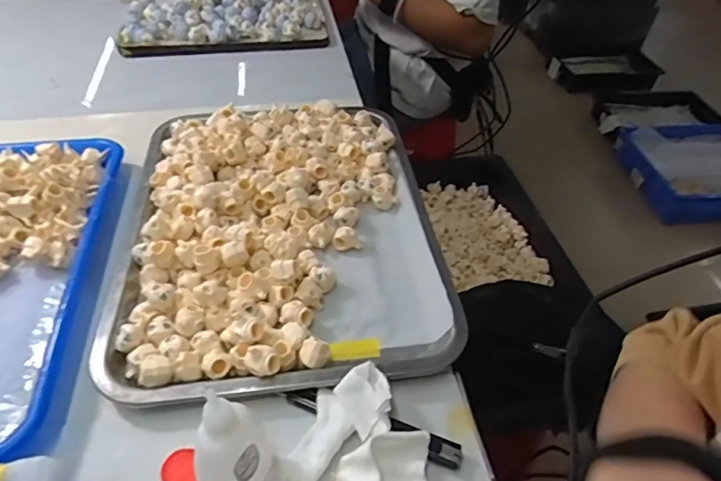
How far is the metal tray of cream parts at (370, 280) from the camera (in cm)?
44.4
